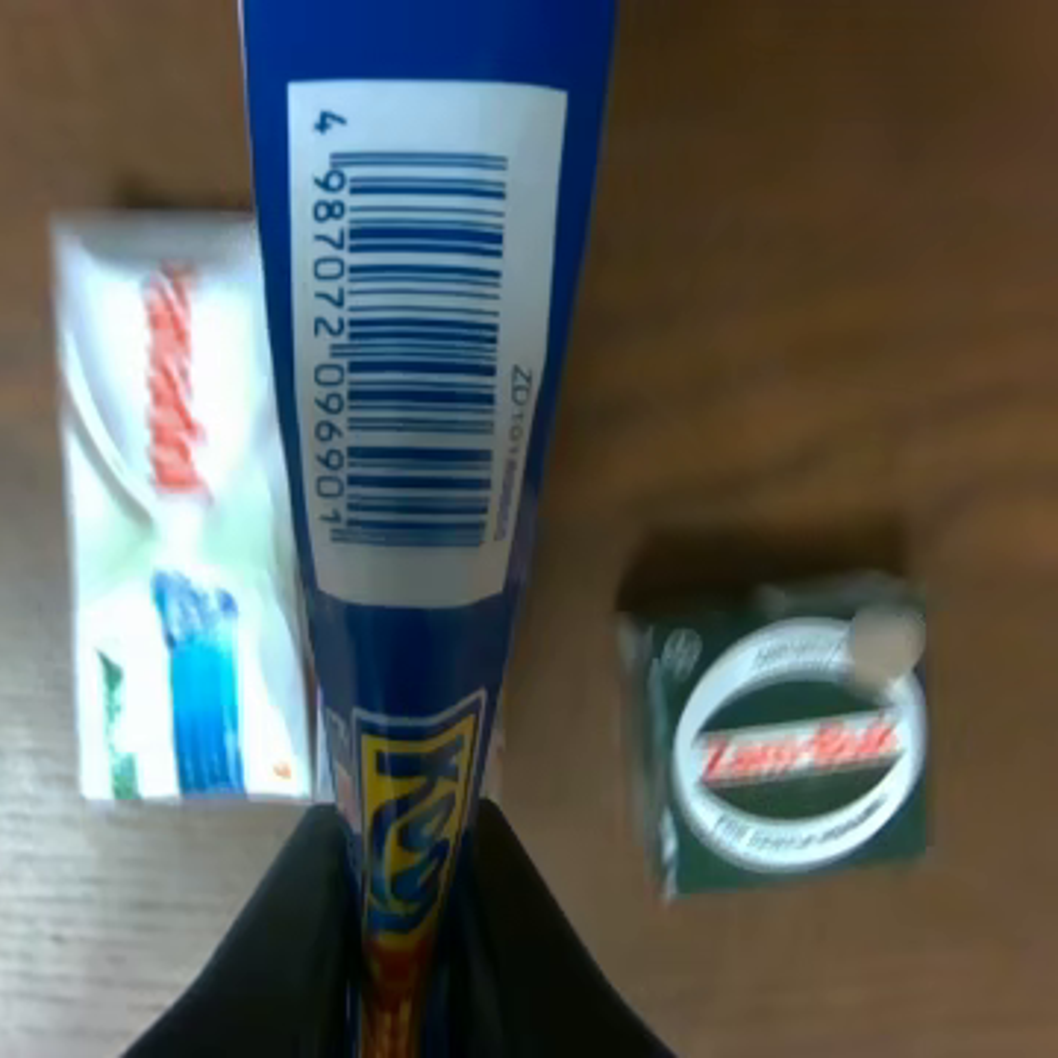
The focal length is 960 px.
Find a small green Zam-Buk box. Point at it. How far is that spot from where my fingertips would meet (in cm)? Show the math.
Where the fingertips would meet: at (397, 874), depth ≈ 9.5 cm
Small green Zam-Buk box: at (771, 674), depth ≈ 20.7 cm
Ahead = object depth - fingertip depth = 20.7 - 9.5 = 11.2 cm
Right of the fingertips ≈ 8.1 cm
Down from the fingertips ≈ -0.2 cm
Total distance = sqrt(ahead^2 + right^2 + down^2) = sqrt(11.2^2 + 8.1^2 + (-0.2)^2) = 13.8 cm
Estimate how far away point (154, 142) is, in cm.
21.0
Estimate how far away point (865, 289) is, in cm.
22.0
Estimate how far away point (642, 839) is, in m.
0.236
